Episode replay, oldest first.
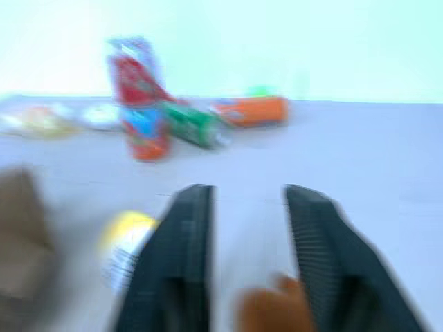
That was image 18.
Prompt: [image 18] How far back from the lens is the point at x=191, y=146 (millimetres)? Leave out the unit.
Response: 425

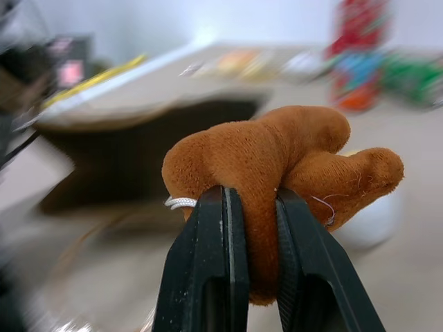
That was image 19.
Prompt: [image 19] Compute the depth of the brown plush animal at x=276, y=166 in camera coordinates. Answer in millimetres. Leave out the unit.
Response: 91

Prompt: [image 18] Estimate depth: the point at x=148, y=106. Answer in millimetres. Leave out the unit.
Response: 375

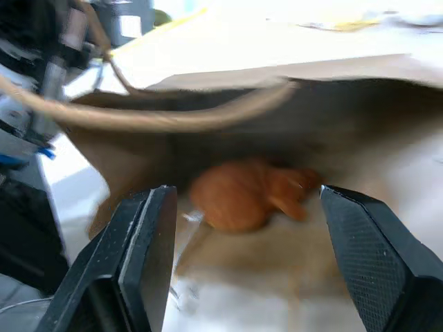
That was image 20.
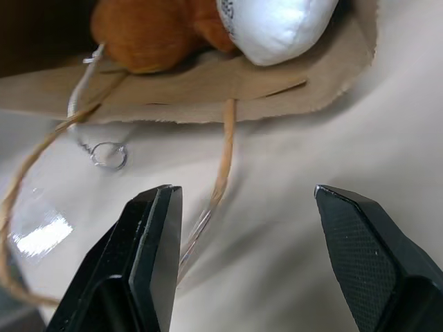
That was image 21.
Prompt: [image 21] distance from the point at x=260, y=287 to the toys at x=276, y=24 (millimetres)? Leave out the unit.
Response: 113

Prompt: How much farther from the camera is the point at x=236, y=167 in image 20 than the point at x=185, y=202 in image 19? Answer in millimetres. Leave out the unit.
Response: 107

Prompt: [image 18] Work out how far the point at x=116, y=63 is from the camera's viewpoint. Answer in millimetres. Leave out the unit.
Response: 341

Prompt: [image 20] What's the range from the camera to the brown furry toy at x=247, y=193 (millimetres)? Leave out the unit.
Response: 191

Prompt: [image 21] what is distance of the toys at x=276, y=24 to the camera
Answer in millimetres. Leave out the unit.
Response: 121

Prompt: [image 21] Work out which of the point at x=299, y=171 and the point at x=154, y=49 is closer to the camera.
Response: point at x=299, y=171

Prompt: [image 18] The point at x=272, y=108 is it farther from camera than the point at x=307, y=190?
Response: Yes.

